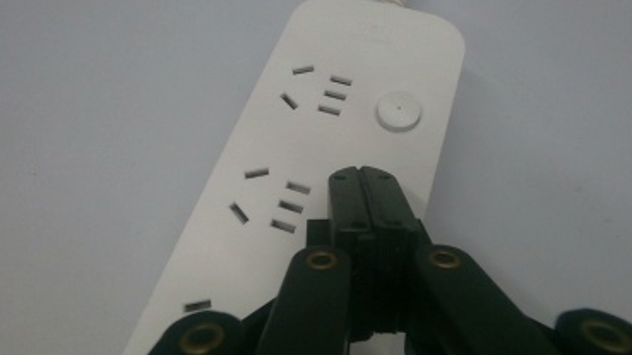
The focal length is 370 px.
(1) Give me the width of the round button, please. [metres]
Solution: 0.014 m
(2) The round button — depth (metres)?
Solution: 0.121 m
